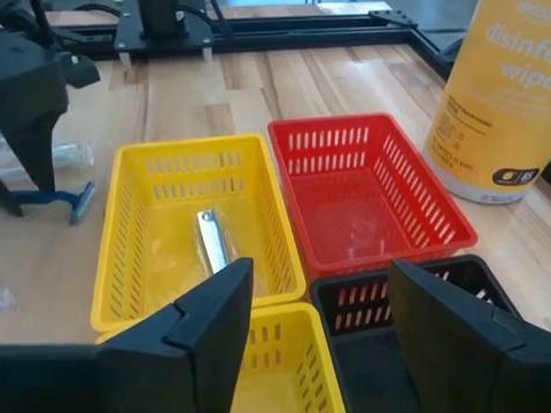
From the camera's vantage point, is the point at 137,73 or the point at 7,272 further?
the point at 137,73

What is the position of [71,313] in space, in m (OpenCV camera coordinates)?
(-0.137, 0.073, 0.257)

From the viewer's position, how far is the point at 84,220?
1.031 ft

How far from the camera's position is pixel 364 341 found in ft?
0.79

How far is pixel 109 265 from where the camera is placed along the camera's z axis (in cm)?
22.1

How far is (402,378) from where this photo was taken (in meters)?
0.23

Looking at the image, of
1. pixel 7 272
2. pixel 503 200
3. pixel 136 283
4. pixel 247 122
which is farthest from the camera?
pixel 247 122

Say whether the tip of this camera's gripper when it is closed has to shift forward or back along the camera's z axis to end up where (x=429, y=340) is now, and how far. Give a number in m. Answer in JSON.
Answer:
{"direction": "back", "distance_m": 0.028}

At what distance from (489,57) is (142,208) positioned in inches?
11.42

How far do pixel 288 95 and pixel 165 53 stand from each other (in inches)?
7.22

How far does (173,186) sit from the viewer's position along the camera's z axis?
12.44 inches

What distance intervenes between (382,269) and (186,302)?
0.546ft

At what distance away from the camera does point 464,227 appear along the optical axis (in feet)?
0.80

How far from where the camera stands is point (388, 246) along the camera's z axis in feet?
0.98

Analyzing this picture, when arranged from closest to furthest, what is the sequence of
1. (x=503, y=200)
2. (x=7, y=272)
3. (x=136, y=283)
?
(x=136, y=283) < (x=7, y=272) < (x=503, y=200)

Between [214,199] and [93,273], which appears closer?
[93,273]

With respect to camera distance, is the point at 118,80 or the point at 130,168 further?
the point at 118,80

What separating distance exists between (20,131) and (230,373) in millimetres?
292

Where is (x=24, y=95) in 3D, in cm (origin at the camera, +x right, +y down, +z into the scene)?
(-14.8, -6.6, 22.8)

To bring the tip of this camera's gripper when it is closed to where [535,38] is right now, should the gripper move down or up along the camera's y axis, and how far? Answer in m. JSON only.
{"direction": "up", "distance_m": 0.130}

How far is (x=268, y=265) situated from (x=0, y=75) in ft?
0.65

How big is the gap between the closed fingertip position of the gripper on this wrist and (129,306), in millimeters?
170

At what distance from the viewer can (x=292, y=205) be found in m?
0.26

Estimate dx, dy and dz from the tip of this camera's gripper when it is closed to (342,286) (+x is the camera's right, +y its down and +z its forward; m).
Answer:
(0.023, 0.027, 0.106)

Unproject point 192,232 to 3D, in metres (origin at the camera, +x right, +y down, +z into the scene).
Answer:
(-0.066, 0.021, 0.304)

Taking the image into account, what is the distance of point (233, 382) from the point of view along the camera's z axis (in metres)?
0.09
